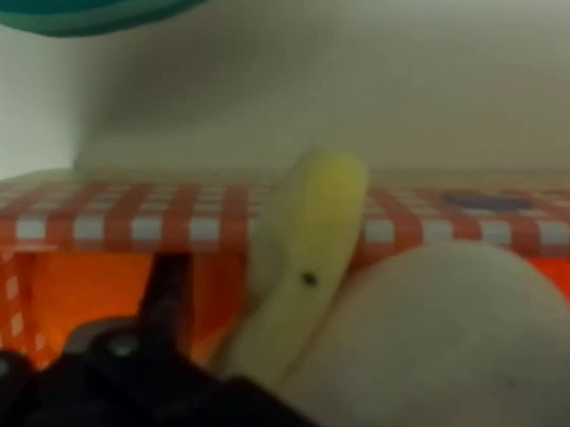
> How far from the camera would you say the surface at (331, 13) is in centimeters? No need to be exact.
approximately 22 cm
> How far from the camera would you say the surface at (107, 355) is in centimeters? No need to be exact.
approximately 11 cm
> How far from the camera would you say the surface at (174, 168) is in centimeters? No need to be exact.
approximately 24 cm
